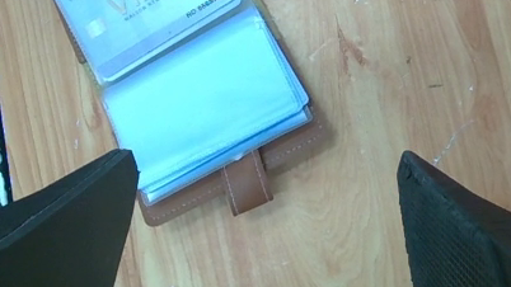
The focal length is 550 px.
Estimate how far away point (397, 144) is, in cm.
27.6
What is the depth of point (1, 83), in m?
0.316
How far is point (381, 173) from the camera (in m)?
0.276
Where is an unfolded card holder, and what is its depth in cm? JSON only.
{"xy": [181, 57], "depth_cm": 28.7}
